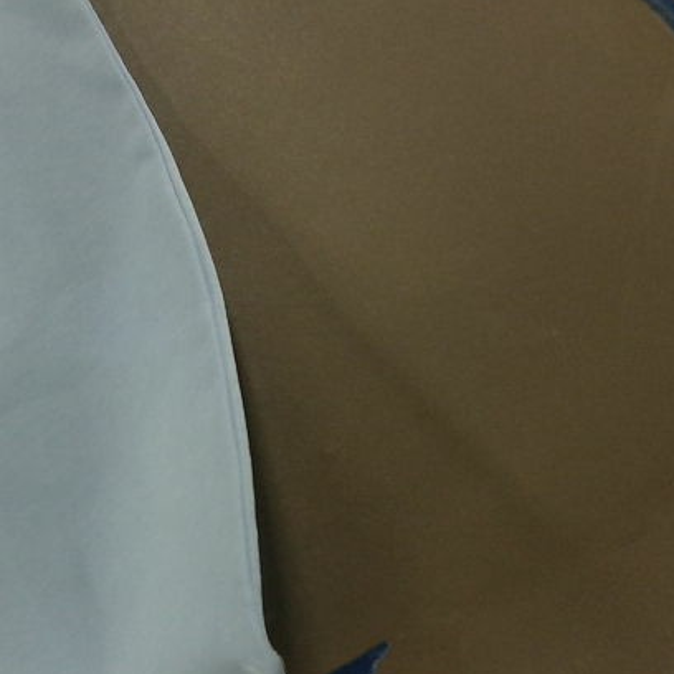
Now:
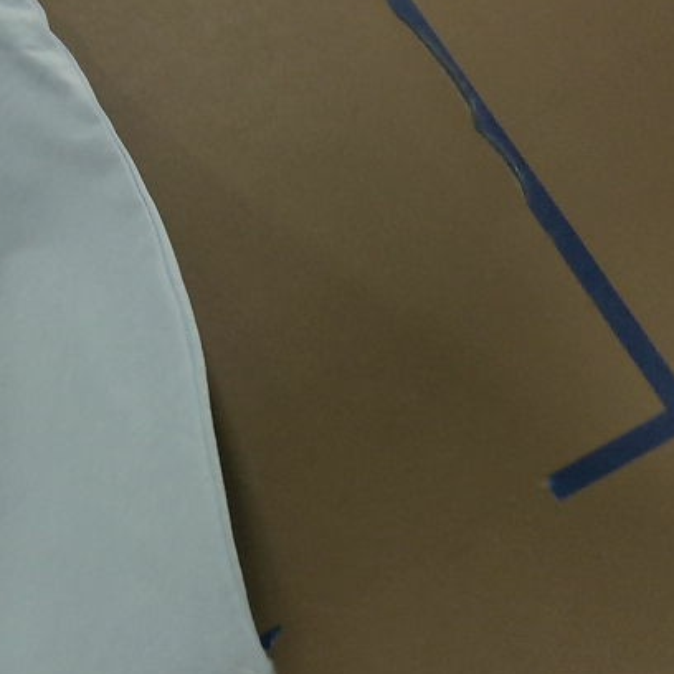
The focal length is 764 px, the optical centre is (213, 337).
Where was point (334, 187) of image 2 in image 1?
[433, 69]
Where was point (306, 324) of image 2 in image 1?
[404, 245]
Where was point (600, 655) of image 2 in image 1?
out of view
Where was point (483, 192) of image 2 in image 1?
[632, 66]
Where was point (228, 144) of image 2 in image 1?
[292, 22]
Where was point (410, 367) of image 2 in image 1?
[548, 295]
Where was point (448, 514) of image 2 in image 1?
[611, 488]
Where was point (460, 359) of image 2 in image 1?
[615, 282]
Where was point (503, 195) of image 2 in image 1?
[659, 69]
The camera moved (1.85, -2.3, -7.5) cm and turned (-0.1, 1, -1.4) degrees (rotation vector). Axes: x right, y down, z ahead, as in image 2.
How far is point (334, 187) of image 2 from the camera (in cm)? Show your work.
Match in image 1: (433, 69)
Lens distortion: small
Corrected for the turn = (433, 69) rotated by (0.1, -1, 1.4) degrees = (425, 74)
Disparity in y = 74 − 187 = -113 px
Pixels from centre = 74 − 337 = -263 px
Depth = (focal length × move down − pixels from centre × move ahead) ÷ disparity = (764 × (-2.3) − (-263) × (-7.5)) ÷ (-113) = (-1757.2 − 1972.5) ÷ (-113) = -3729.7 ÷ (-113) = 33.0 cm
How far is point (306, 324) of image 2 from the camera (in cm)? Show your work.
Match in image 1: (404, 245)
Lens distortion: small
Corrected for the turn = (404, 245) rotated by (0.1, -1, 1.4) degrees = (392, 249)
Disparity in x = 392 − 306 = 86 px
Pixels from centre = 392 − 213 = 179 px
Depth = (focal length × move right − pixels from centre × move ahead) ÷ disparity = (764 × 1.85 − 179 × (-7.5)) ÷ 86 = (1413.4 − (-1342.5)) ÷ 86 = 2755.9 ÷ 86 = 32.0 cm
